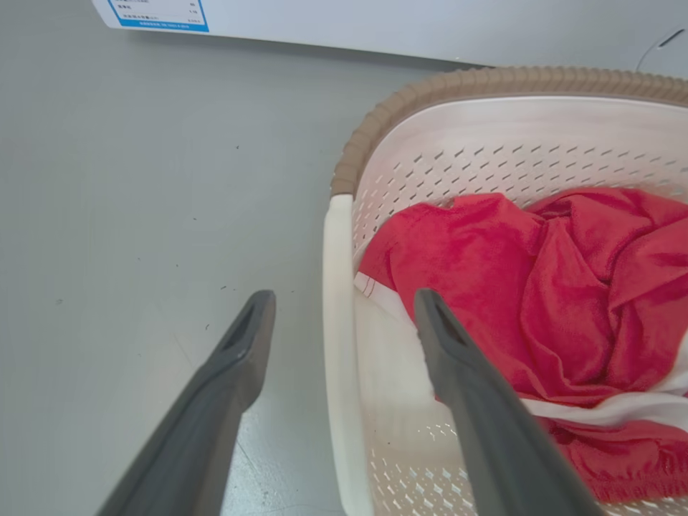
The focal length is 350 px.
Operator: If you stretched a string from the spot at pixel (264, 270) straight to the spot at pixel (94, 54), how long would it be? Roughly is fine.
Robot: I'd say 24 cm.
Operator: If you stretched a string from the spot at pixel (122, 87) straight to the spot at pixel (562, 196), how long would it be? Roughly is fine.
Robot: I'd say 37 cm.
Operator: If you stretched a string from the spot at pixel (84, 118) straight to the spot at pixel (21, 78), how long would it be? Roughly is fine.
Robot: I'd say 7 cm.
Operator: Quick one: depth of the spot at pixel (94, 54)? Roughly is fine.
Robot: Maybe 30 cm.
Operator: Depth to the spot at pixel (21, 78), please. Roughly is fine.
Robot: 29 cm from the camera.
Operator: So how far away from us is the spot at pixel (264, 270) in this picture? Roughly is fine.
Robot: I'd say 28 cm.
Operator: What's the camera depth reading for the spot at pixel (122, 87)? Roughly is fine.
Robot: 30 cm from the camera.
